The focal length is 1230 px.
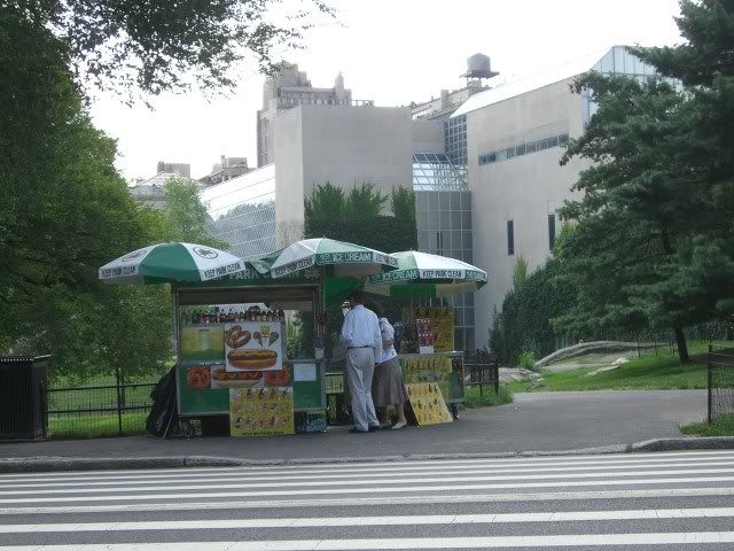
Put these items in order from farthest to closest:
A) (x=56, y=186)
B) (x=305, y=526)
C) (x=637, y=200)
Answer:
(x=637, y=200)
(x=56, y=186)
(x=305, y=526)

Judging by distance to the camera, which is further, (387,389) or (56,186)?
(56,186)

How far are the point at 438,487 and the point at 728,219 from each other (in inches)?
1068

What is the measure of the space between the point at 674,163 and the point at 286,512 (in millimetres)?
29415

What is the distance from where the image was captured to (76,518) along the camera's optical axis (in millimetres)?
9609

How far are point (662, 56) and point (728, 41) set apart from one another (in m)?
1.96

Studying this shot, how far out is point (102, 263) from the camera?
34.6 m

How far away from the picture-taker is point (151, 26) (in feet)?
60.8

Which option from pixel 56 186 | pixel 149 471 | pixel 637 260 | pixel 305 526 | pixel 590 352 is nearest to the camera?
pixel 305 526

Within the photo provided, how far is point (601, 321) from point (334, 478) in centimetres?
3211

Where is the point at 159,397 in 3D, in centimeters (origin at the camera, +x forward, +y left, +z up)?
(1817, 306, -181)

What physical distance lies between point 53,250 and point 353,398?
17.7 metres

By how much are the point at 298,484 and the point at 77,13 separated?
9794mm

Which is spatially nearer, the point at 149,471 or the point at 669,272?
the point at 149,471

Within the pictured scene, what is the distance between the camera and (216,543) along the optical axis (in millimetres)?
8055

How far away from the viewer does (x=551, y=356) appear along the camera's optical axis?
60312 mm

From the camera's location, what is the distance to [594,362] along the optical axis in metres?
55.1

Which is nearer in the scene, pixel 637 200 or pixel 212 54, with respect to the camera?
pixel 212 54

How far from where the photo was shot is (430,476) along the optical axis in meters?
12.0

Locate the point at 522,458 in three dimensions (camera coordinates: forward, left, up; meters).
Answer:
(14.30, -1.81, -2.13)

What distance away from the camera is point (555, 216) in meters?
79.2

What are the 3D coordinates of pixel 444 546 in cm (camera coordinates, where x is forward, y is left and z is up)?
(765, -48, -169)

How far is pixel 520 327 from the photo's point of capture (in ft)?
262
